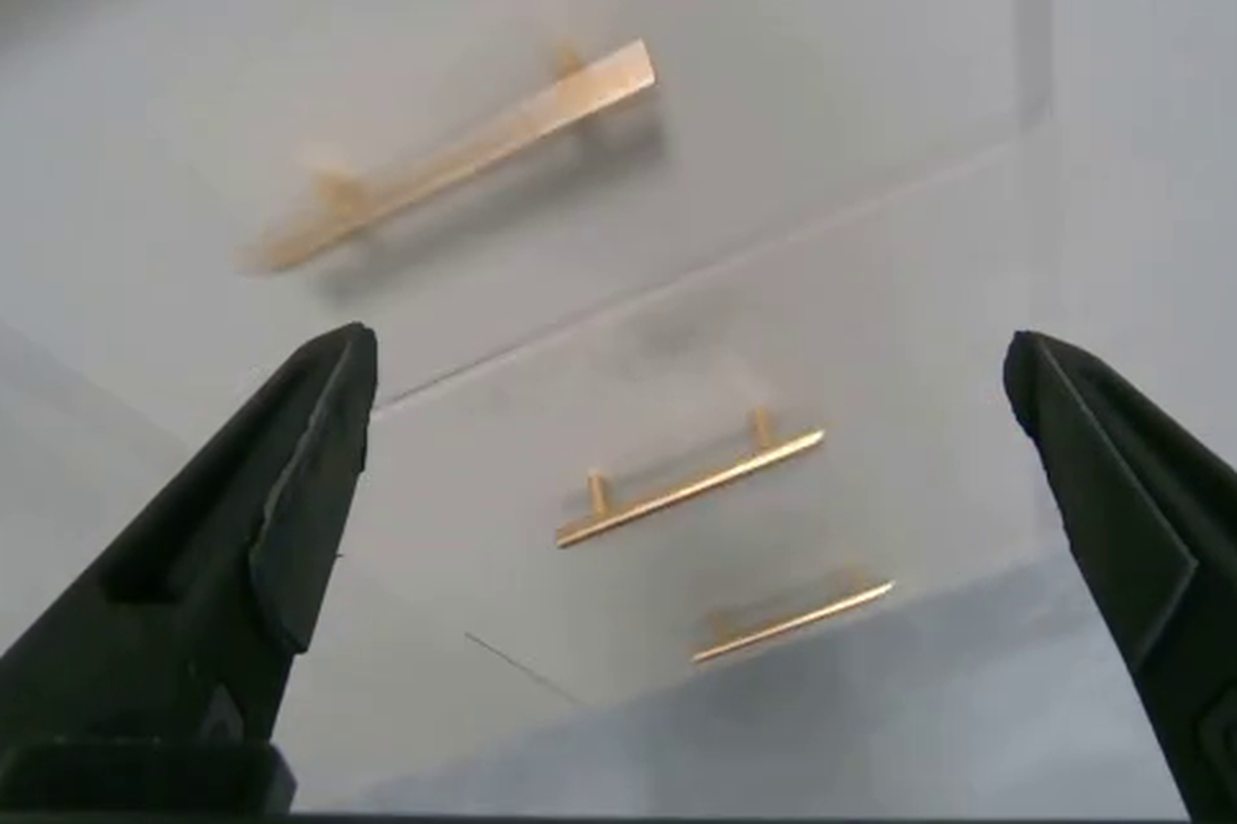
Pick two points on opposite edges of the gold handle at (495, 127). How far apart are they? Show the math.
Real size ≈ 16.3 cm
Edges: (254, 249), (646, 52)
Size in the image = √((646 - 254)² + (249 - 52)²) = 439 px
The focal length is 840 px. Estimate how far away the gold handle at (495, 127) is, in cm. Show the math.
Depth = focal length × real size / size in the image = 840 × 16.3 / 439 = 31.2 cm
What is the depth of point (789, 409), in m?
0.455
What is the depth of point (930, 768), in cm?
70.4
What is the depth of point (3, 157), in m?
0.270
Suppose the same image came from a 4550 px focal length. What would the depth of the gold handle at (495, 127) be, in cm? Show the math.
Depth = focal length × real size / size in the image = 4550 × 16.3 / 439 = 168.9 cm
